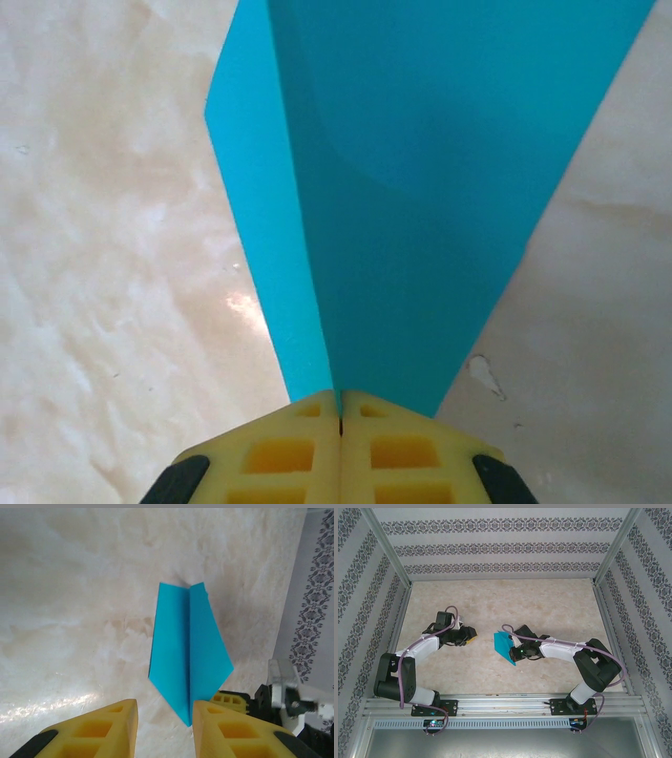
Question: Report the distance the paper plane near (419, 190) lies ahead of the fingertips along the gripper's heading. Answer in centimeters. A rough figure will do.
Answer: The axial distance from the jaws to the paper plane near (419, 190) is 3 cm.

Question: In the tool frame, where vertically is the paper plane near (419, 190) compared with the gripper's line of pointing, in centimeters? A rough figure will do.
Answer: From the hand camera's perspective, the paper plane near (419, 190) is offset from the gripper centerline by 4 cm up.

Question: Which way should the end effector shift to line up with the paper plane near (419, 190), left or right?
Answer: To bring the tool in line with the paper plane near (419, 190), nudge it right.

